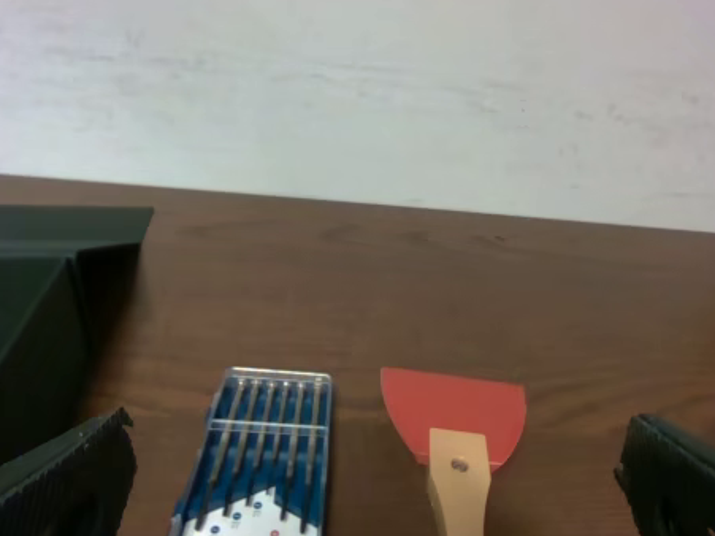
Q1. how far away is the blue case @ 259,460 from the camera in this shot
(Unit: centimeters)
A1. 28.7

Q2. How long would a straight line from the surface at 246,95 to the scraper @ 455,438 be, in centimeters?
A2. 42.0

Q3. Find the depth of the scraper @ 455,438. (Unit: centimeters)
A3. 29.8

Q4. What is the true 3D distance from the surface at 541,317 to the surface at 447,395, in centimeters?
A4. 15.6

Q5. Is the surface at 541,317 or the surface at 246,95 the nearer one?
A5. surface at 541,317

